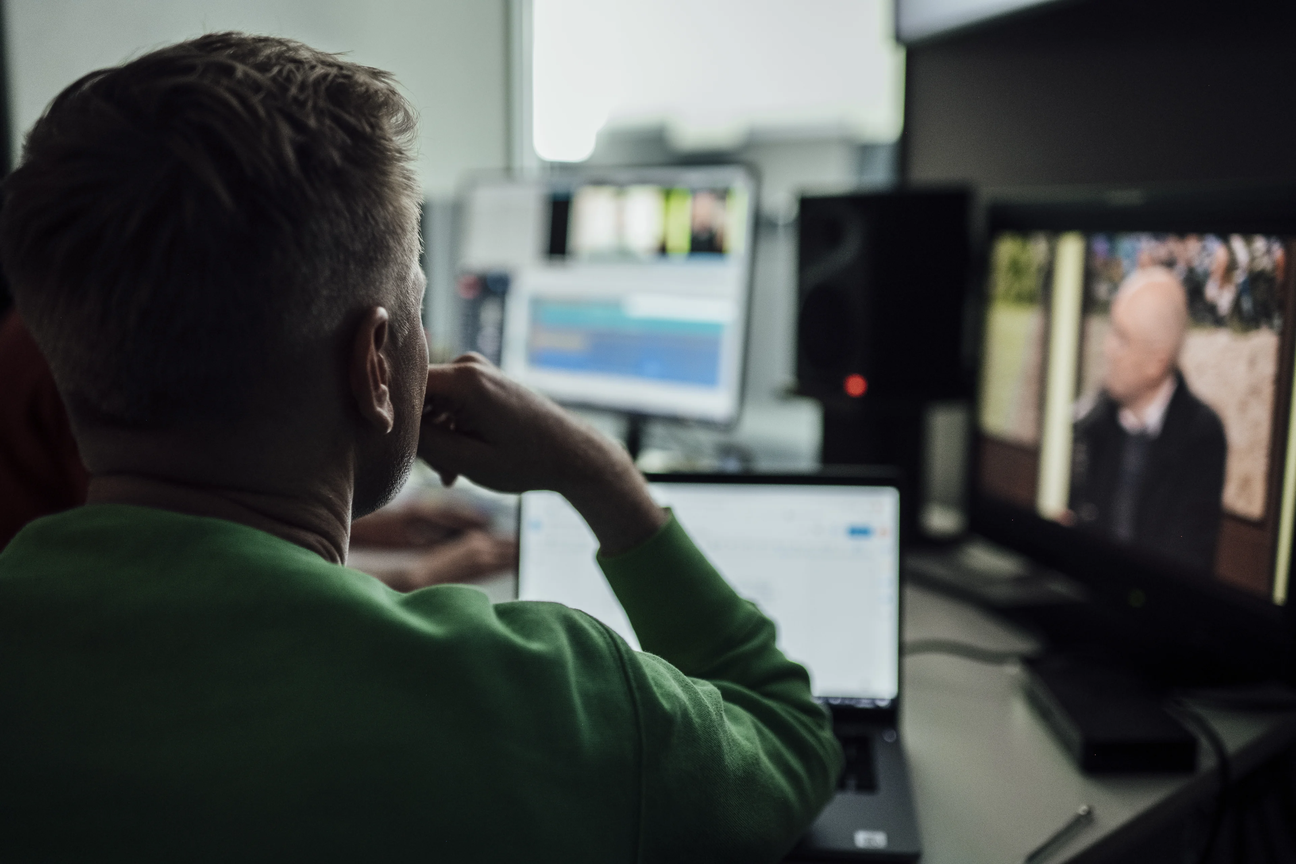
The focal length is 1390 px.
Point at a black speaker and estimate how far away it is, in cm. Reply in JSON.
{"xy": [883, 324], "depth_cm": 206.5}
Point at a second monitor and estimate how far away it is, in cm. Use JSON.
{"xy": [615, 285], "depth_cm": 236.2}
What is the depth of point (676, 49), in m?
3.121
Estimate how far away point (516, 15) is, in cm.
326.9
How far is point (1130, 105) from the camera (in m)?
2.047
